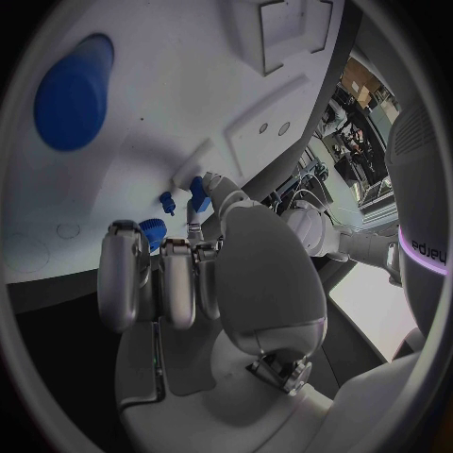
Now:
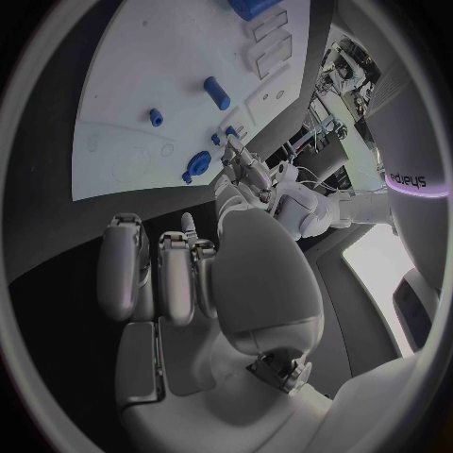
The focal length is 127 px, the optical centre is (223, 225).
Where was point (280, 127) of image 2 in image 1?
[271, 176]
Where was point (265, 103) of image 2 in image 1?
[261, 140]
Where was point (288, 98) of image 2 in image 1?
[289, 137]
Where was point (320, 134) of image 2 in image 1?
[304, 179]
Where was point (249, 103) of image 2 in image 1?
[234, 136]
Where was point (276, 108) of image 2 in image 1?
[272, 150]
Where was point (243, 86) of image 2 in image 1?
[223, 93]
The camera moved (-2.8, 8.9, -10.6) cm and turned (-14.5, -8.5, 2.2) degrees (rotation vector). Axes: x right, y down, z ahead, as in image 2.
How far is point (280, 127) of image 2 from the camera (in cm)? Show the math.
Same point in image 1: (271, 176)
Lens distortion: too large to triangulate
Estimated depth ~ 40.6 cm
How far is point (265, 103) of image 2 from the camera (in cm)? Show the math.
Same point in image 1: (261, 140)
Lens distortion: too large to triangulate
Estimated depth ~ 21.7 cm
